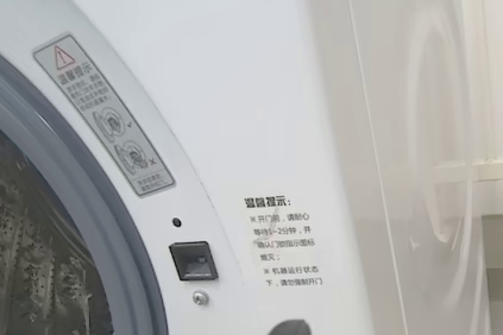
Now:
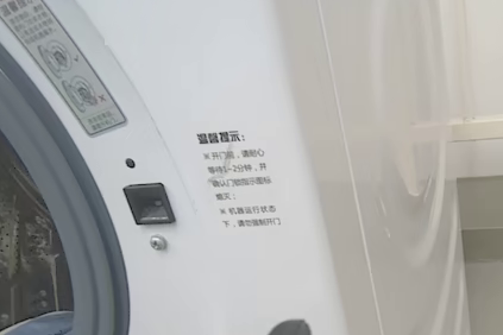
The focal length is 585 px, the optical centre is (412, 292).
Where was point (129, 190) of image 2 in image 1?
[174, 248]
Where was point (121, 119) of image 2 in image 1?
[170, 181]
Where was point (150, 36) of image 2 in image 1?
[203, 107]
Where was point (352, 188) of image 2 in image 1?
[390, 245]
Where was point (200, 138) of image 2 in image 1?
[247, 202]
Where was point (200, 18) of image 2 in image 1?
[252, 91]
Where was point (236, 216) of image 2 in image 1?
[279, 276]
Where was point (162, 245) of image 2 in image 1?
[204, 300]
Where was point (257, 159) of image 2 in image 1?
[302, 223]
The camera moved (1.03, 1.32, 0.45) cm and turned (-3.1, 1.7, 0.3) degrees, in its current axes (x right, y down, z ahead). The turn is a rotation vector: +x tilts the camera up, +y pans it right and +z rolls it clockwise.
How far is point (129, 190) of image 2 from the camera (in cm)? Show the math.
Match in image 1: (174, 248)
Lens distortion: small
Without the rotation = (174, 248) rotated by (3.1, -1.7, -0.3) degrees = (152, 217)
Parallax in y = 217 - 190 = 27 px
Pixels from centre = 217 - 292 = -75 px
Depth = (focal length * move down - pixels from centre * move ahead) / parallax = (585 * 1.32 - (-75) * 0.45) / 27 = (772.2 - (-33.75)) / 27 = 805.95 / 27 = 29.9 cm
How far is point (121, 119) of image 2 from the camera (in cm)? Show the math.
Match in image 1: (170, 181)
Lens distortion: small
Without the rotation = (170, 181) rotated by (3.1, -1.7, -0.3) degrees = (146, 148)
Parallax in y = 148 - 119 = 29 px
Pixels from centre = 148 - 292 = -144 px
Depth = (focal length * move down - pixels from centre * move ahead) / parallax = (585 * 1.32 - (-144) * 0.45) / 29 = (772.2 - (-64.8)) / 29 = 837 / 29 = 28.9 cm
